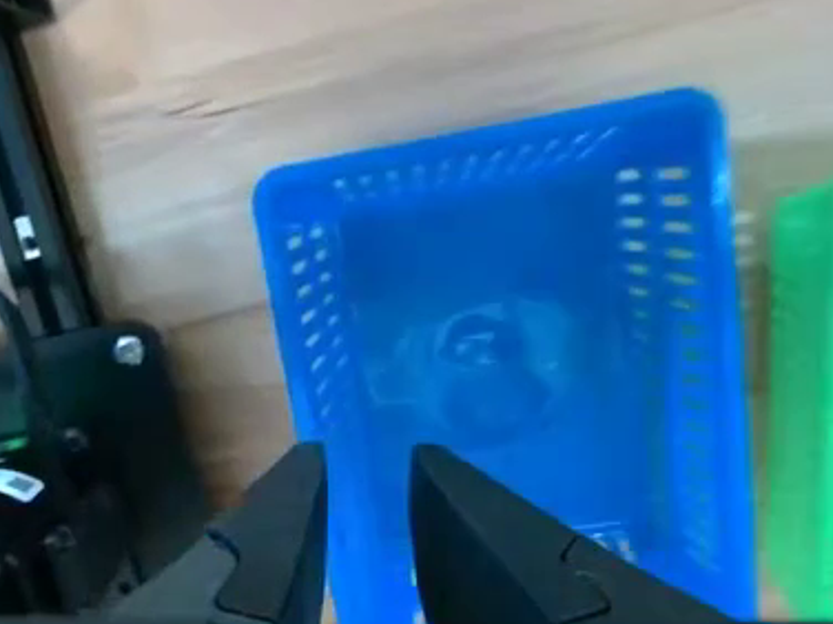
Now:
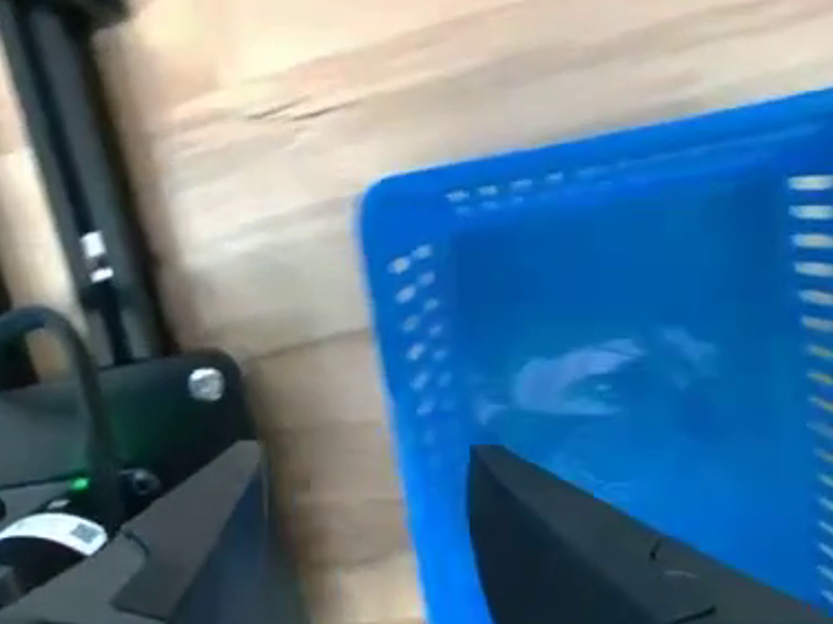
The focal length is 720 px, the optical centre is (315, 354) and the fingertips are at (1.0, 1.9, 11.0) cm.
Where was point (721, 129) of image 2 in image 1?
[544, 130]
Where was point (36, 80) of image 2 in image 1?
out of view
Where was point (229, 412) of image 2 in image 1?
[149, 376]
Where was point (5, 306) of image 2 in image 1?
out of view
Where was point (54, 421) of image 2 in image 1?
out of view
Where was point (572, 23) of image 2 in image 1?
[444, 36]
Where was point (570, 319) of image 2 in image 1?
[440, 291]
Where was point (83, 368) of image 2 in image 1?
[19, 338]
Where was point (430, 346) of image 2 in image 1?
[321, 314]
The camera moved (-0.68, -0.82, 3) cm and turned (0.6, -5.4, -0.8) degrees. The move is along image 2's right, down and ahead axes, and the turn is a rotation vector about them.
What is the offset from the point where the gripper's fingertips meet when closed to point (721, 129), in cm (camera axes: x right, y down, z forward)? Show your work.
In image 1: (544, 130)
Lens distortion: small
Without the rotation = (544, 130) rotated by (-0.6, 5.4, 0.8) degrees = (624, 134)
Shift in x = 624 - 721 = -97 px
Pixels from centre = 624 - 315 = 309 px
Depth = (focal length * move right - pixels from centre * move ahead) / shift = (720 * (-0.68) - 309 * 3) / (-97) = (-489.6 - 927) / (-97) = -1416.6 / (-97) = 14.6 cm
Right of the camera = (x - centre x) * depth / focal length = (721 - 315) * 14.6 / 720 = 8.2 cm
Down from the camera = (y - centre y) * depth / focal length = (129 - 354) * 14.6 / 720 = -4.6 cm
Offset = (right, down, depth) - fingertips = (8.2, -4.6, 14.6) - (1.0, 1.9, 11.0) = (7.2, -6.5, 3.6) cm
Between the fingers? no
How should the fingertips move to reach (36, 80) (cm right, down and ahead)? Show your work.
In image 1: out of view, so can't triangulate
Depth ~ 20.0 cm
Right of the camera = (x - centre x) * depth / focal length = (36 - 315) * 20.0 / 720 = -7.8 cm
Down from the camera = (y - centre y) * depth / focal length = (80 - 354) * 20.0 / 720 = -7.6 cm
Offset = (right, down, depth) - fingertips = (-7.8, -7.6, 20.0) - (1.0, 1.9, 11.0) = (-8.8, -9.5, 9.0) cm
Between the fingers? no
